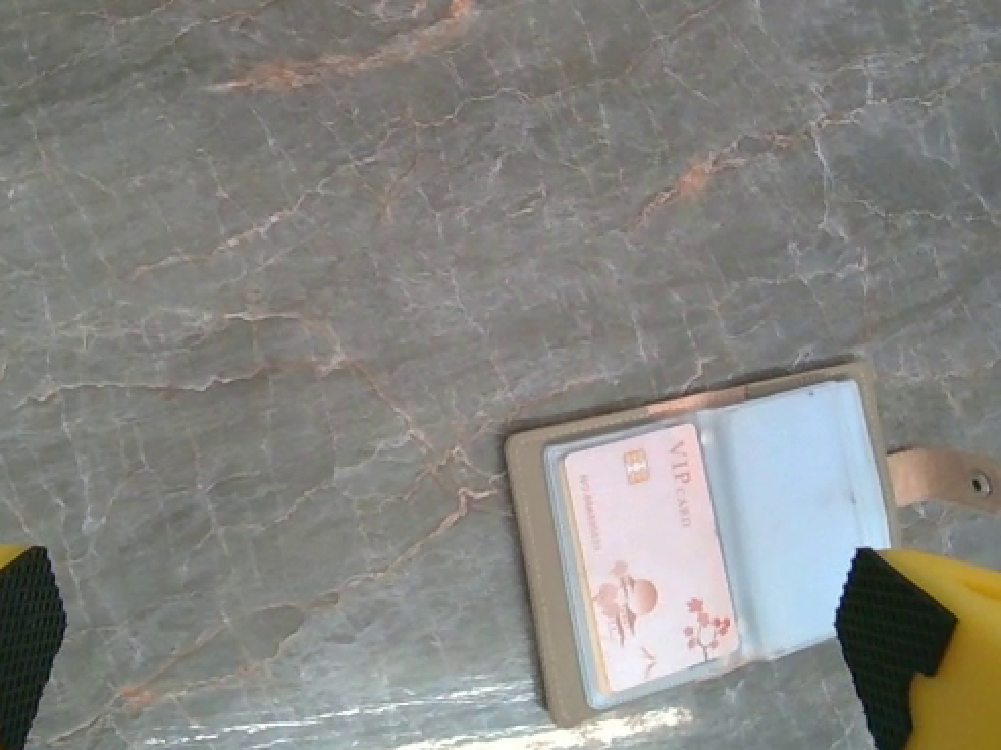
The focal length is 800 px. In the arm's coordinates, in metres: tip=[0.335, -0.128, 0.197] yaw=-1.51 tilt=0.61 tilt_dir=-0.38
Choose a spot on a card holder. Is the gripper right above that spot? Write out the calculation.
Card holder: at (789, 461)
Spot straight below the gripper: (297, 444)
Offset right in the picture ~ 0.185 m
Offset up in the picture ~ -0.012 m
Picture right, in the arm's axes = (cos(yaw), sin(yaw)) = (cos(-1.51), sin(-1.51)) = (0.061, -0.998)
Picture up, in the arm's axes = (-sin(yaw), cos(yaw)) = (0.998, 0.061)
Move = offset right * picture right + offset up * picture up = 0.185 * (0.061, -0.998) + (-0.012) * (0.998, 0.061) = (-0.001, -0.185) m
New position = tip + move = (0.335, -0.128) + (-0.001, -0.185) = (0.334, -0.313) m
Length of the move = sqrt((-0.001)**2 + (-0.185)**2) = 0.185 m
Lined up (within 0.02 m)? 0.185 >= 0.02, so no
